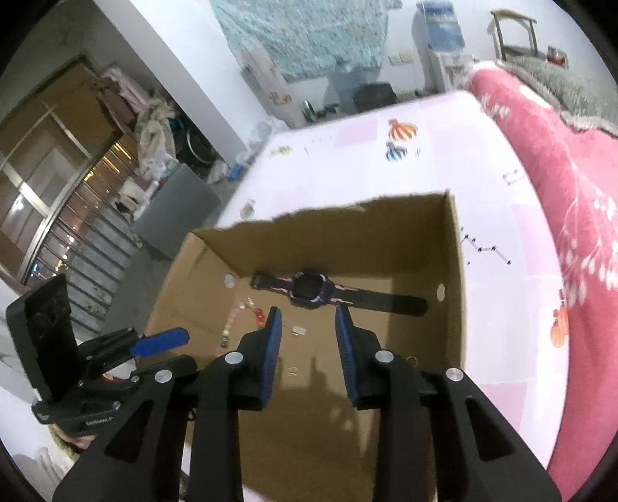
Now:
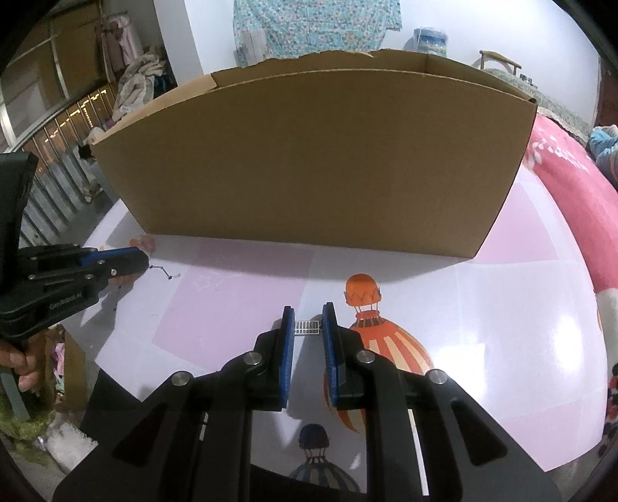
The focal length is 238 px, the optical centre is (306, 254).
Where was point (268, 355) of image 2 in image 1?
on the gripper
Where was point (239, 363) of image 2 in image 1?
on the gripper
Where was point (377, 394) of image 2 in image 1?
on the gripper
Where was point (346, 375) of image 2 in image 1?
on the gripper
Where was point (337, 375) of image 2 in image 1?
on the gripper
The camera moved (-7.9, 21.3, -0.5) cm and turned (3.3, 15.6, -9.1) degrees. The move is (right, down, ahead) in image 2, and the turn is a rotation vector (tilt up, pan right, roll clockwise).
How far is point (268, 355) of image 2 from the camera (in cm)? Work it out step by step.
Same point in image 1: it moves with the camera, so can't triangulate
Depth ~ 8.3 cm
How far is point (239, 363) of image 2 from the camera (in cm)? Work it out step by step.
Same point in image 1: it moves with the camera, so can't triangulate
Depth ~ 7.6 cm
